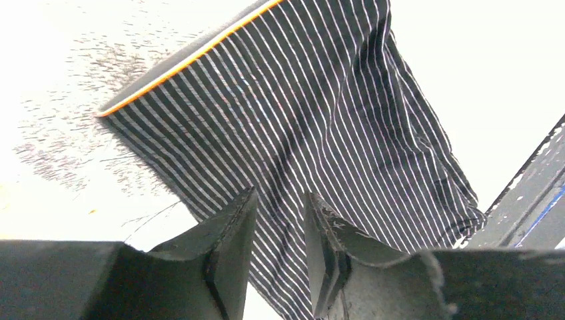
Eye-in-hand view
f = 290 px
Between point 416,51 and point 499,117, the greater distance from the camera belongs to point 499,117.
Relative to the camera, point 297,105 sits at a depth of 16.9 cm.
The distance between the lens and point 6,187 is 15.5 cm.
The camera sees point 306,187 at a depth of 19.5 cm.
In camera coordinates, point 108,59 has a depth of 14.3 cm.
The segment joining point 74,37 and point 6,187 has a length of 9.2 cm.
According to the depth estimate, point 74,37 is 13.6 cm from the camera.
